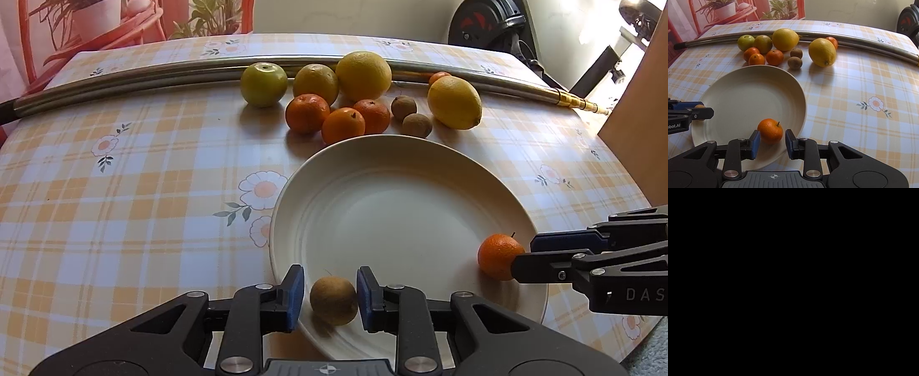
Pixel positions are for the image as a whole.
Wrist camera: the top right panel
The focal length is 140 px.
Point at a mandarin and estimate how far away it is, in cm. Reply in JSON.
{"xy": [769, 130], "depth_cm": 15.5}
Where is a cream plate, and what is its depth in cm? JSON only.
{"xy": [745, 91], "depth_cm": 26.8}
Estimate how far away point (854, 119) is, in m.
0.191
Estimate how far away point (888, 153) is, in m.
0.144
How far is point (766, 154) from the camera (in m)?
0.183
